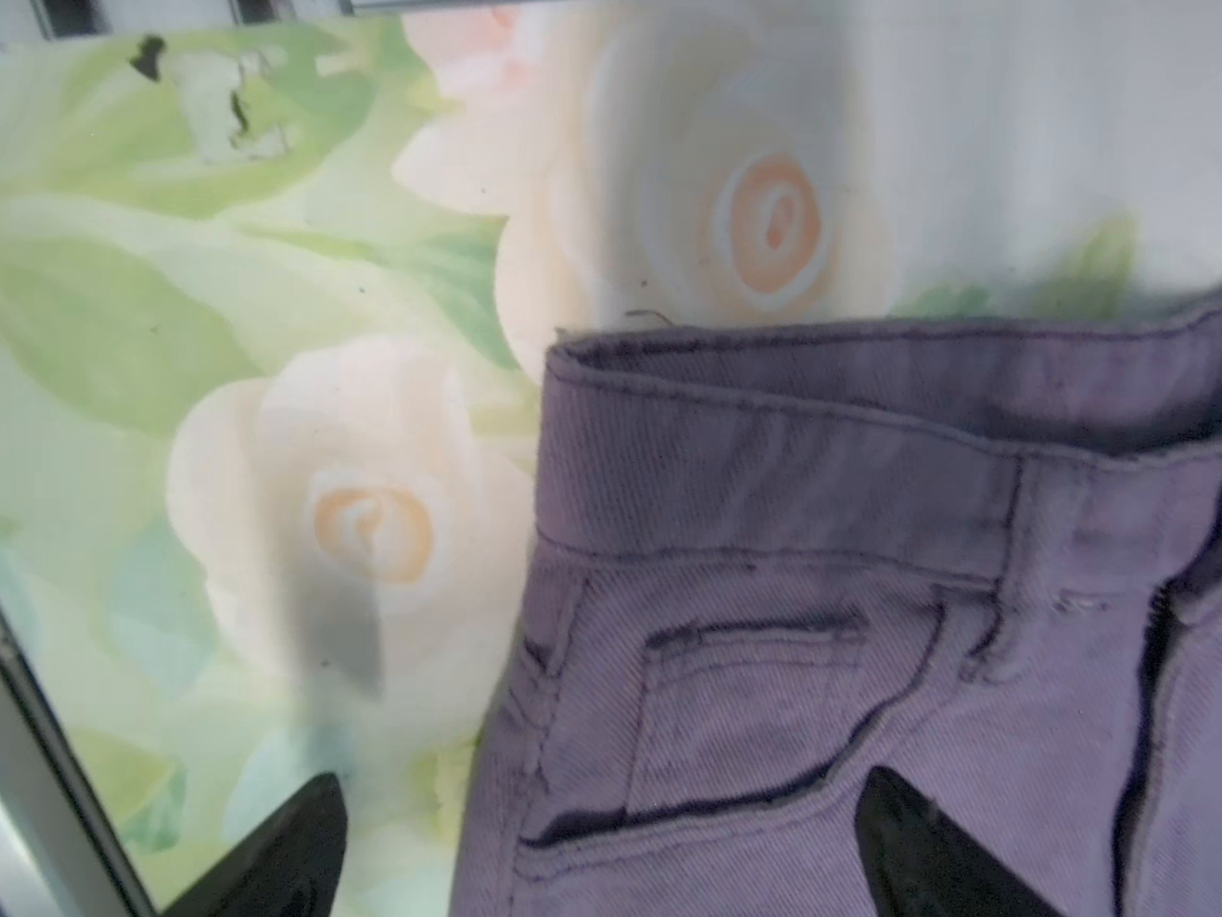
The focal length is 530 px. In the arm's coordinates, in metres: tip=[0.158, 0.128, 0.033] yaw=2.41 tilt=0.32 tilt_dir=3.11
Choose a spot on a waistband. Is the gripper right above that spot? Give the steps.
Waistband: at (806, 459)
Where the gripper would land: (572, 708)
Offset right in the image ≈ 0.050 m
Offset up in the image ≈ 0.048 m
Image right, in the arm's axes = (cos(yaw), sin(yaw)) = (cos(2.41), sin(2.41)) = (-0.744, 0.668)
Image up, in the arm's axes = (-sin(yaw), cos(yaw)) = (-0.668, -0.744)
Move = offset right * image right + offset up * image up = 0.050 * (-0.744, 0.668) + 0.048 * (-0.668, -0.744) = (-0.069, -0.002) m
New position = tip + move = (0.158, 0.128) + (-0.069, -0.002) = (0.089, 0.126) m
Distance to move = sqrt((-0.069)^2 + (-0.002)^2) = 0.069 m
Lined up (within 0.02 m)? 0.069 >= 0.02, so no
